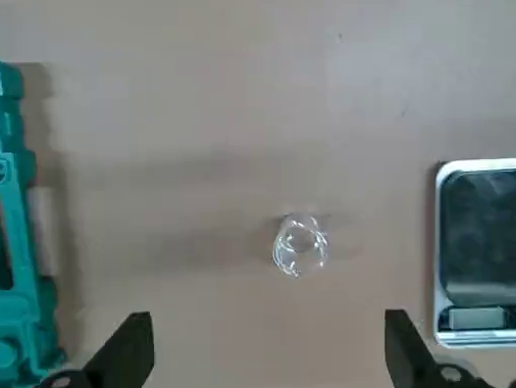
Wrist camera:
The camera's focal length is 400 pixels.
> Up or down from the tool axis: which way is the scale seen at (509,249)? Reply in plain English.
Move the gripper down.
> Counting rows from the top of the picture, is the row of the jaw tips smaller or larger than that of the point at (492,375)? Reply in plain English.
The row number is smaller for the jaw tips.
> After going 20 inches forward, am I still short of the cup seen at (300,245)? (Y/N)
N
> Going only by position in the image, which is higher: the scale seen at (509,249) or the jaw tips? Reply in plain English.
The scale seen at (509,249) is higher in the image.
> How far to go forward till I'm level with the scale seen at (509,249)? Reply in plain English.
That'd be 9.2 inches.
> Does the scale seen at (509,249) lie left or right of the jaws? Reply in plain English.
Going by the photo, right.
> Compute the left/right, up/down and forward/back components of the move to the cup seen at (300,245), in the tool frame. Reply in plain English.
Move the gripper 0.6 inches right, 2.0 inches down and 10.2 inches forward.
